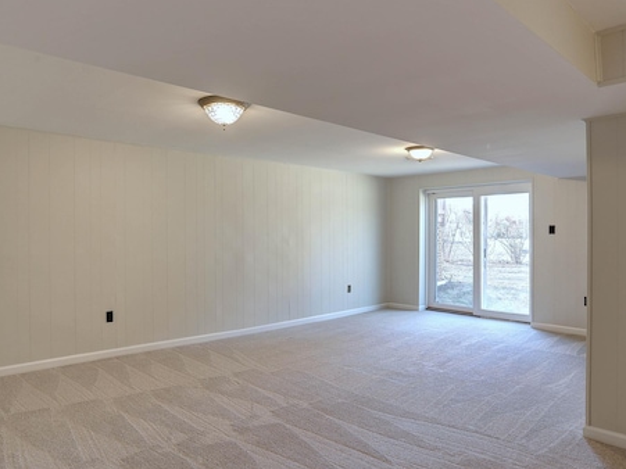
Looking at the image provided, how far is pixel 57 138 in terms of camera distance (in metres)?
4.35

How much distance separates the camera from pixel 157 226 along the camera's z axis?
16.7ft

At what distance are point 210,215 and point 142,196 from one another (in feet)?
2.94

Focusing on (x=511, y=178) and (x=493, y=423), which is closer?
(x=493, y=423)

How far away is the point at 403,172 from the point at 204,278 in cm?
376

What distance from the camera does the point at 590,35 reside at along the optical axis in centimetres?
225

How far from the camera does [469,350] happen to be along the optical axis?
16.9ft

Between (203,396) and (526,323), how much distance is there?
4.98m

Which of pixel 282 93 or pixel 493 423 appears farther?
pixel 493 423

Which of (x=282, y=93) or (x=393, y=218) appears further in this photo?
(x=393, y=218)

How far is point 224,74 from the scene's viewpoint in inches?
80.5

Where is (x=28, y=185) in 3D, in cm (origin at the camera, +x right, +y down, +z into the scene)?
(-272, -47, 417)

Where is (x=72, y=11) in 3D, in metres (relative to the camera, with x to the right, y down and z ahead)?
(-0.79, -0.73, 1.44)

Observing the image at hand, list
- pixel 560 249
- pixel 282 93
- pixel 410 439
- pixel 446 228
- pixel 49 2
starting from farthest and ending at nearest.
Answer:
1. pixel 446 228
2. pixel 560 249
3. pixel 410 439
4. pixel 282 93
5. pixel 49 2

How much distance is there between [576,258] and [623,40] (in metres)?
4.59

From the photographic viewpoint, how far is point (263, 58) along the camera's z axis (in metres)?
1.88

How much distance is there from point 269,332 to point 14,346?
2966mm

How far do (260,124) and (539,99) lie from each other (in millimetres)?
2289

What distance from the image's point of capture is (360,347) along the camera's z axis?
17.1 ft

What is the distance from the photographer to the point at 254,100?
2.47m

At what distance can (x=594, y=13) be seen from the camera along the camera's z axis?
2.09m

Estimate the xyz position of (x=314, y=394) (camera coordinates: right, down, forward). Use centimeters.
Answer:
(0, 129, 365)

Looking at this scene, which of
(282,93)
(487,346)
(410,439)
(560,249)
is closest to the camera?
(282,93)
